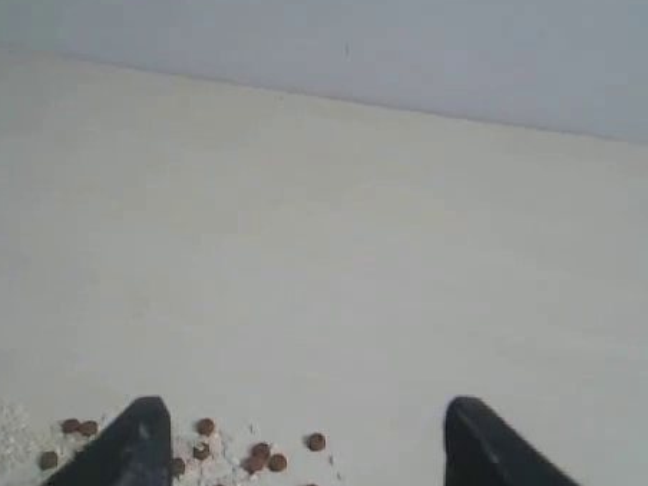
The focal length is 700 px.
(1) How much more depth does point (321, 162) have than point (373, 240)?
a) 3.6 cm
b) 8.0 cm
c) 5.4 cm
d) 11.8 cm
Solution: b) 8.0 cm
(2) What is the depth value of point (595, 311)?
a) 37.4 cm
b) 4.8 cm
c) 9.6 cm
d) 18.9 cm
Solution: a) 37.4 cm
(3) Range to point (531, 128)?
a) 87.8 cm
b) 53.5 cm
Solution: b) 53.5 cm
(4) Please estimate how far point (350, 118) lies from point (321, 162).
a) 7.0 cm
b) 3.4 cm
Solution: a) 7.0 cm
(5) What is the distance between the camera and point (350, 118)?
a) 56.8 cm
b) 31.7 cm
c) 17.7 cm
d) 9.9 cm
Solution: a) 56.8 cm
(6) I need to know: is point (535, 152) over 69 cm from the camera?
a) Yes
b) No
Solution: b) No
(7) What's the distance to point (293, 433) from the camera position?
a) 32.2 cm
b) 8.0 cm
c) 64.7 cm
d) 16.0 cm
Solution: a) 32.2 cm
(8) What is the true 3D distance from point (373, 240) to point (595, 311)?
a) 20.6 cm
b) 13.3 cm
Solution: b) 13.3 cm
